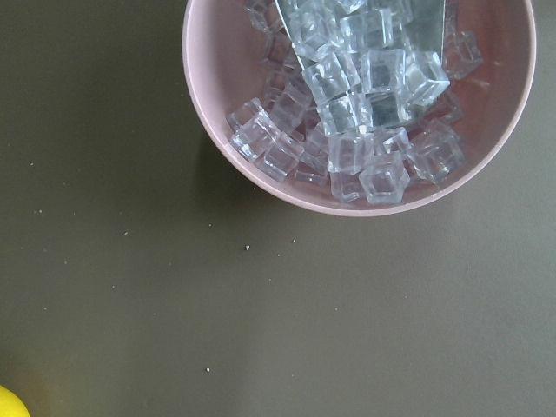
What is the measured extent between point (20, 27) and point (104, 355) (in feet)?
0.936

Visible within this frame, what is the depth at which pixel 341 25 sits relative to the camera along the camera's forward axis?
0.234 meters

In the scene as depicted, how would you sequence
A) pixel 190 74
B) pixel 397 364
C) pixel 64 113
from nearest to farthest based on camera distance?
pixel 190 74 → pixel 397 364 → pixel 64 113

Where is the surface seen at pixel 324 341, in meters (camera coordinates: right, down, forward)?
(0.036, 0.106, 0.317)

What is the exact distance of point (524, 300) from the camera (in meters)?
0.314

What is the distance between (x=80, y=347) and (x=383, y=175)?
0.891ft

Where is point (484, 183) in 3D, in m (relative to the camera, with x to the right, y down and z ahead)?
(0.164, -0.019, 0.320)

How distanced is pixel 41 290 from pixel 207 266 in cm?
13.7

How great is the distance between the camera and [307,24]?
23.8cm

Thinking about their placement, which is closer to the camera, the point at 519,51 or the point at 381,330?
the point at 519,51

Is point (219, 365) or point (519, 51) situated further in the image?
point (219, 365)

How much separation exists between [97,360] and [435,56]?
330mm

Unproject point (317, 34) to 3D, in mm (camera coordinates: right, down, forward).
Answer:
(23, -102, 237)

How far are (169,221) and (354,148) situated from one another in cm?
16.4

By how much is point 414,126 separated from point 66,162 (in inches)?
10.80

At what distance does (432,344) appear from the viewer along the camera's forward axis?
0.314m

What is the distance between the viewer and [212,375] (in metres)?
0.318

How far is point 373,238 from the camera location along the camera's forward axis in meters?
0.321

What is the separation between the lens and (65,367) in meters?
0.322

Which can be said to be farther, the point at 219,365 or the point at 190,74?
the point at 219,365

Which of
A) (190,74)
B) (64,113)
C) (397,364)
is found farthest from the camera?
(64,113)

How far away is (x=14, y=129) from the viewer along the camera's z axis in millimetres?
335

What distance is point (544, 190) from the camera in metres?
0.319
